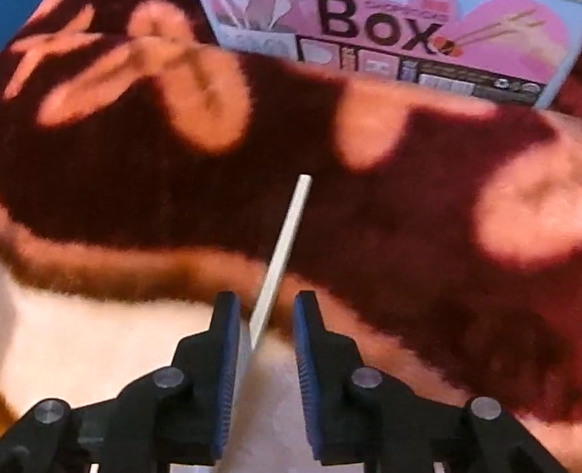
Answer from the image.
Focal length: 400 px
The scene depth at the surface at 430,168 is 15 centimeters.
The scene depth at the surface at 259,197 is 15 centimeters.
The scene depth at the surface at 45,95 is 20 centimeters.
The scene depth at the surface at 364,58 is 17 centimeters.
